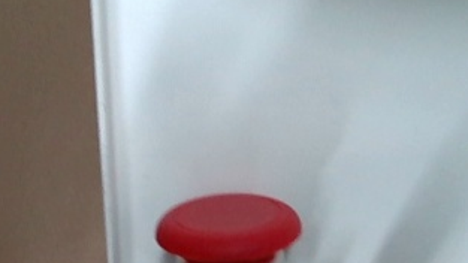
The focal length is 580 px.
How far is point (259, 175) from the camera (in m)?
0.234
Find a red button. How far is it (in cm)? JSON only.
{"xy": [225, 233], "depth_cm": 18.6}
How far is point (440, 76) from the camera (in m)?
0.223
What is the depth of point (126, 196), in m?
0.238
